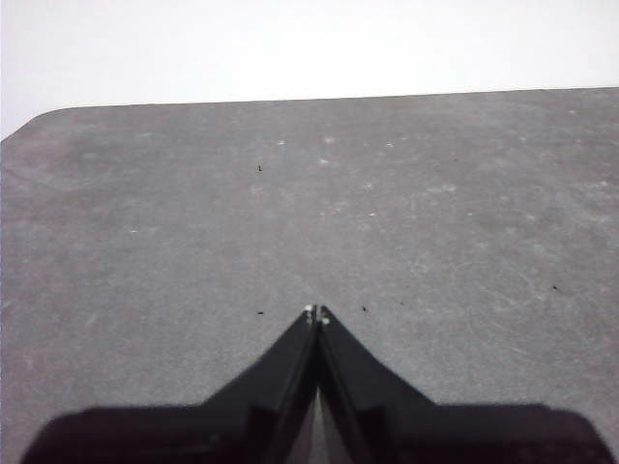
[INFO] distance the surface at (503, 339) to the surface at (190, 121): 21.0 inches.
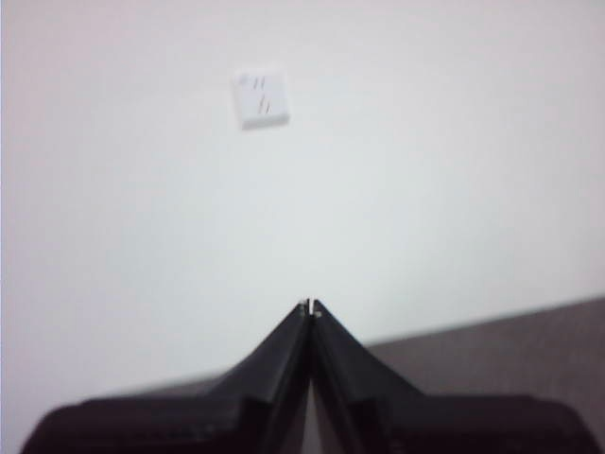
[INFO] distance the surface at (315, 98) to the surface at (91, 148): 15.5 inches.
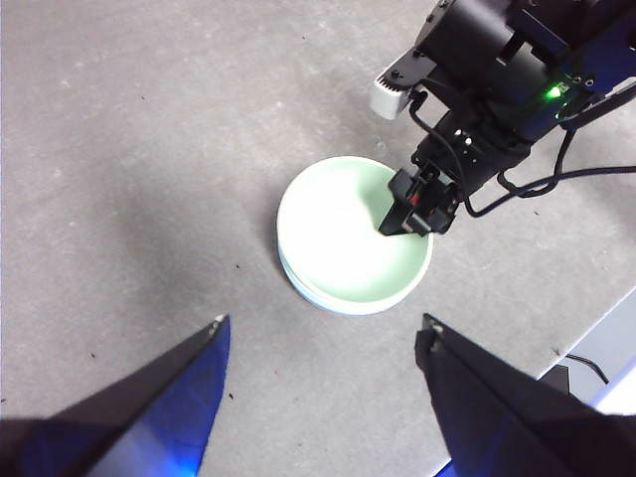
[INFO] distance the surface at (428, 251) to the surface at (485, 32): 7.3 inches.
